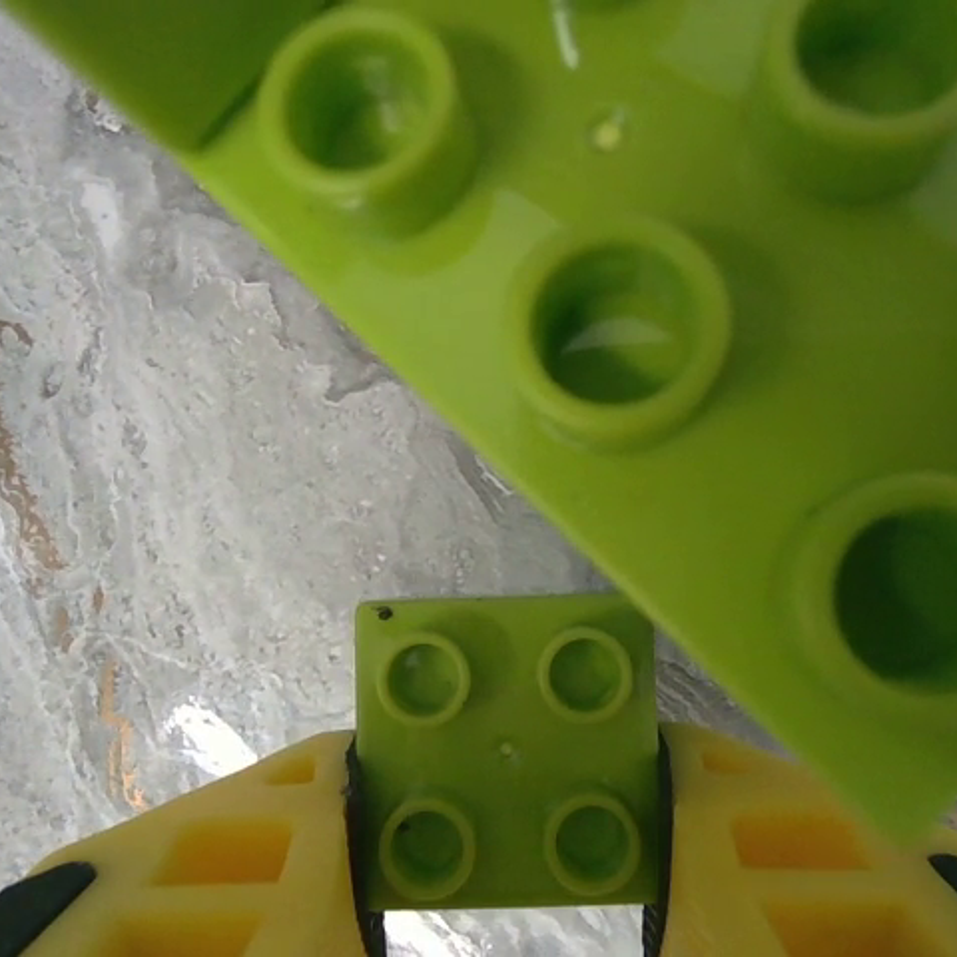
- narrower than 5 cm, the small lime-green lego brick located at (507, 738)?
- yes
